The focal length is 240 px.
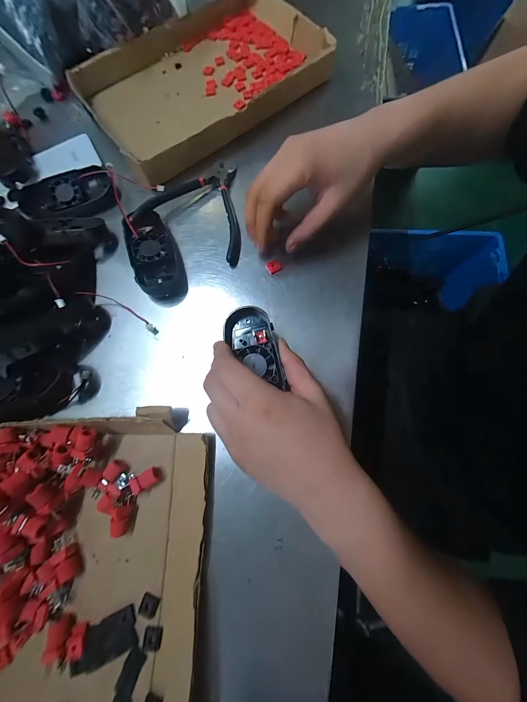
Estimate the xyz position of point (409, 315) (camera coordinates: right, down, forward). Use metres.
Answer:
(0.337, -0.082, 0.556)

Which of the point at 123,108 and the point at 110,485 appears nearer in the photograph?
the point at 110,485

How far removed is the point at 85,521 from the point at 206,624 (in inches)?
9.80

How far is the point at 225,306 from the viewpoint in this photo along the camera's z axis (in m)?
0.286

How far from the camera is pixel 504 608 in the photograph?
21.2 cm

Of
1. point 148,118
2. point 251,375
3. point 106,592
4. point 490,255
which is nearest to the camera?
point 251,375

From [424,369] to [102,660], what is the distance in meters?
0.613

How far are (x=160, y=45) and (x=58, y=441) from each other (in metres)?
0.580

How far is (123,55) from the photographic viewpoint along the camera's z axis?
36.3 cm

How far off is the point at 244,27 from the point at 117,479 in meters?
0.655

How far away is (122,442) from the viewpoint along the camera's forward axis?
239mm

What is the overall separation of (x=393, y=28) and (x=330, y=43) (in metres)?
1.630

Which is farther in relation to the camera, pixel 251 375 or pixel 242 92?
pixel 242 92

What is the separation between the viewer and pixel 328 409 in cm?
18.9

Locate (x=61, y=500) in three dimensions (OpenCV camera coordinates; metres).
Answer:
(-0.178, 0.133, 0.213)

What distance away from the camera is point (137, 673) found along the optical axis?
0.189m

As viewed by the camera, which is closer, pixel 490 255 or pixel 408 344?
pixel 408 344

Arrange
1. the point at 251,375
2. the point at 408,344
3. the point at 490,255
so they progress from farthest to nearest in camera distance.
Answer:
1. the point at 490,255
2. the point at 408,344
3. the point at 251,375

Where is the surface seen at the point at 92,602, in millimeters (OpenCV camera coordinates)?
(-145, 214, 205)

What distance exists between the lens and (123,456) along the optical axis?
0.233 metres

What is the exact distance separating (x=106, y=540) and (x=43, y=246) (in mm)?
308

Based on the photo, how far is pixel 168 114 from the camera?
1.169ft

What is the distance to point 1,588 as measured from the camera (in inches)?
7.60
